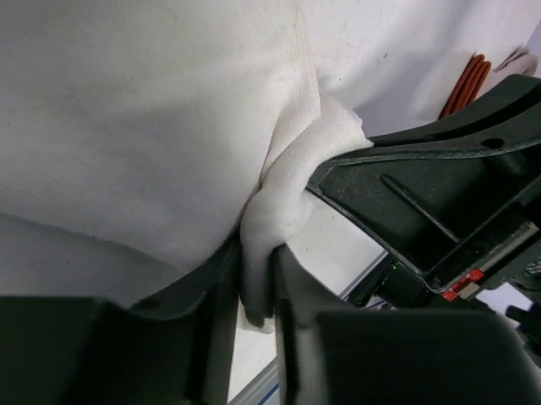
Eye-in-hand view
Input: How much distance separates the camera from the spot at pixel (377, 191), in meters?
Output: about 0.142 m
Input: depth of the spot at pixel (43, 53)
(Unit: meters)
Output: about 0.063 m
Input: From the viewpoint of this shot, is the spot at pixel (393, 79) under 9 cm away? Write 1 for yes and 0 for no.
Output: 0
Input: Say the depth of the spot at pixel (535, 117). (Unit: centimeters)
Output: about 13.4 cm
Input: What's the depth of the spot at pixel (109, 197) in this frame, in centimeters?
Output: about 9.1 cm
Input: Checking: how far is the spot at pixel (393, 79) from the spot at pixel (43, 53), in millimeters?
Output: about 179 mm
